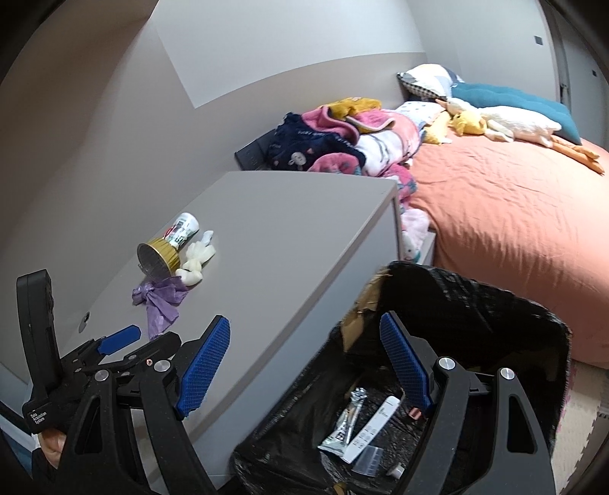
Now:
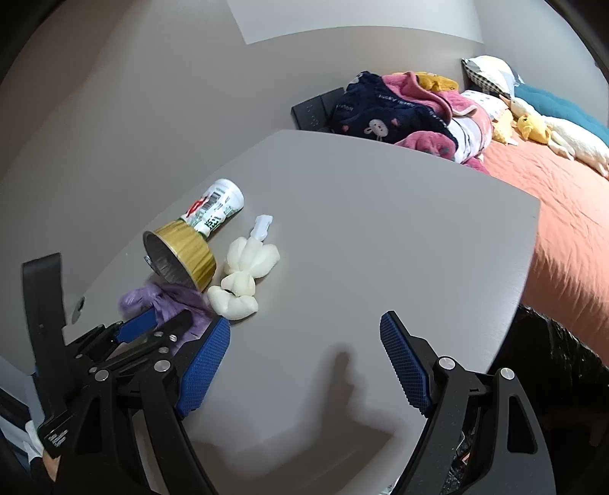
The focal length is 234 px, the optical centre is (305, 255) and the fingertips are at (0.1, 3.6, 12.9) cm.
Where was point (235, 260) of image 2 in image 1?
[190, 254]
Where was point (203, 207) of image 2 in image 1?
[173, 231]
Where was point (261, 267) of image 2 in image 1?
[203, 256]
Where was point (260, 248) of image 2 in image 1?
[203, 247]
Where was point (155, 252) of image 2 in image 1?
[146, 258]
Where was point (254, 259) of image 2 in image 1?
[199, 252]
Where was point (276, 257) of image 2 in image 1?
[213, 251]
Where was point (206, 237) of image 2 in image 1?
[176, 249]
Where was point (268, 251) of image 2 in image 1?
[208, 248]
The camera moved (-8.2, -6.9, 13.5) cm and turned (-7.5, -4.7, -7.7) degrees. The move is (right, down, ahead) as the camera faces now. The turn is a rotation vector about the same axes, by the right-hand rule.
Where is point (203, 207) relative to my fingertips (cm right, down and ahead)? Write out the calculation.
In image 1: (173, 231)
Lens distortion: too large to triangulate
Depth by eye ≈ 25.3 cm
Right of the camera ≈ -12.1 cm
Down from the camera ≈ -5.7 cm
Offset = (right, down, depth) - fingertips = (-12.1, -5.7, 25.3) - (0.1, 3.6, 12.9) = (-12.2, -9.3, 12.4) cm
Would the fingertips close on that exact spot? no
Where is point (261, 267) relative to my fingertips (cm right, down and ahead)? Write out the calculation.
In image 1: (203, 256)
Lens distortion: small
With the camera's turn undone = (203, 256) rotated by (7.5, 4.7, 7.7) degrees = (227, 214)
Parallax in y = 214 - 267 = -53 px
Pixels from centre = 214 - 255 = -41 px
Depth = (focal length · move down - pixels from centre · move ahead) / parallax = (234 · (-6.9) - (-41) · 13.5) / (-53) = (-1614.6 - (-553.5)) / (-53) = -1061.1 / (-53) = 20.0 cm
Right of the camera = (x - centre x) · depth / focal length = (261 - 305) · 20.0 / 234 = -3.8 cm
Down from the camera = (y - centre y) · depth / focal length = (267 - 255) · 20.0 / 234 = 1.0 cm
Offset = (right, down, depth) - fingertips = (-3.8, 1.0, 20.0) - (0.1, 3.6, 12.9) = (-3.9, -2.6, 7.1) cm
Would the fingertips close on that exact spot? no
